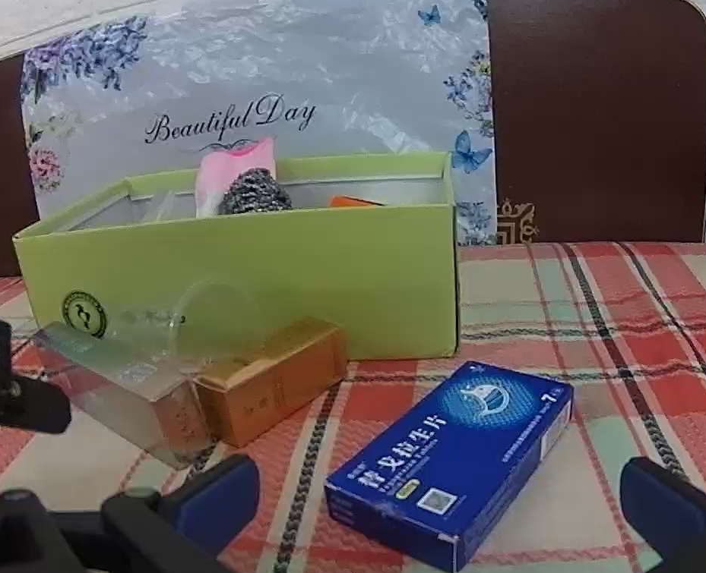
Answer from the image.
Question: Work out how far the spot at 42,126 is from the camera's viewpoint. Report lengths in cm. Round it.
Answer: 52cm.

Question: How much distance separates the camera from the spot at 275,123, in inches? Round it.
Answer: 20in.

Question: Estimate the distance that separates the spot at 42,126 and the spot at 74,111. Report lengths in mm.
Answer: 45mm.

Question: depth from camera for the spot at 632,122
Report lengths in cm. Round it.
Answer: 45cm.

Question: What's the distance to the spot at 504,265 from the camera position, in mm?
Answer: 429mm.

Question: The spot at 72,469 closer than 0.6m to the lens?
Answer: Yes.

